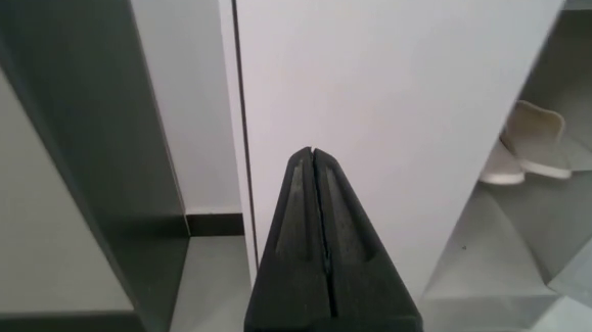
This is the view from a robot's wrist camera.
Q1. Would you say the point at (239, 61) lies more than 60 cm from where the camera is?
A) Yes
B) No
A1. B

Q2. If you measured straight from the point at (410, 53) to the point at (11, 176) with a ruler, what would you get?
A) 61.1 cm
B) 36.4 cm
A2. B

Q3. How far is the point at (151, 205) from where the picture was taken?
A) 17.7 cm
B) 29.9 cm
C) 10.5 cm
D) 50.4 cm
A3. D

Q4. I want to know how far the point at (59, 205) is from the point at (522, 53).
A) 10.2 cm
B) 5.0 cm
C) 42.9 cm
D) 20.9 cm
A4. C

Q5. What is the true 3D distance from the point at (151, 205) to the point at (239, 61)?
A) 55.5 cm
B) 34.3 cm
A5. B

